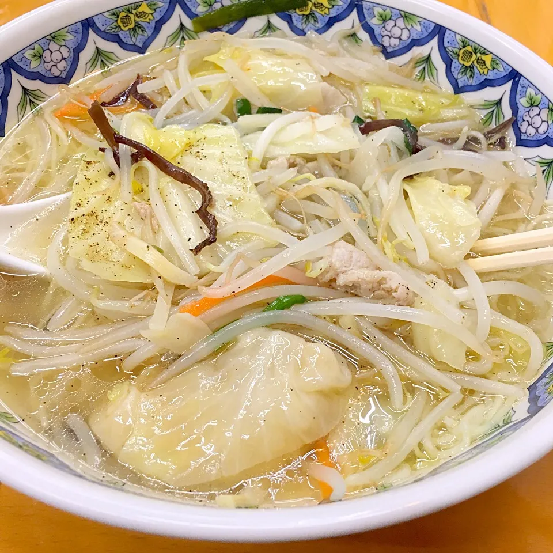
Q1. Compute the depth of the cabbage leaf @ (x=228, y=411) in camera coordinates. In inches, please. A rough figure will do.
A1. roughly 8 inches

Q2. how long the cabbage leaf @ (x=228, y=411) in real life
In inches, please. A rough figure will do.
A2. roughly 3 inches

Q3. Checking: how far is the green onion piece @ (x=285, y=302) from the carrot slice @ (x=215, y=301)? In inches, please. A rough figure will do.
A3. roughly 1 inch

